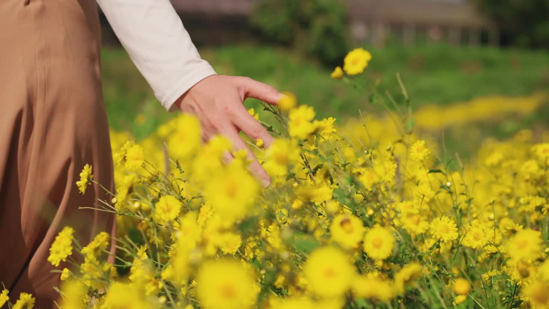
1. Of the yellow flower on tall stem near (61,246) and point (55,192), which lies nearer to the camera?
the yellow flower on tall stem near (61,246)
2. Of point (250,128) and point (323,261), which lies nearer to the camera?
point (323,261)
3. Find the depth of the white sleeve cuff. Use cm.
approx. 100.7 cm
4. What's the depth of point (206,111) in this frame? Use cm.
approx. 99.4 cm
